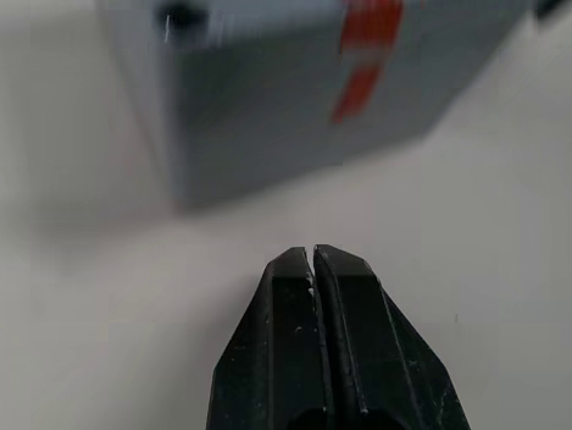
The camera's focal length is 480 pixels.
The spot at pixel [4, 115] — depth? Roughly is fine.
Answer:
approximately 11 centimetres
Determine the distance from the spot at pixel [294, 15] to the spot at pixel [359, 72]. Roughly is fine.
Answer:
approximately 2 centimetres
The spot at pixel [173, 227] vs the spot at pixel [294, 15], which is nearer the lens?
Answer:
the spot at pixel [294, 15]
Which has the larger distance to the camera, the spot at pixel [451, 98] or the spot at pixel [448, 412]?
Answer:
the spot at pixel [451, 98]
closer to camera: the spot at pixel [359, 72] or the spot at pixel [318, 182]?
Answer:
the spot at pixel [359, 72]
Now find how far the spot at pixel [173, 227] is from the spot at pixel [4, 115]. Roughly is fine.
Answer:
approximately 5 centimetres
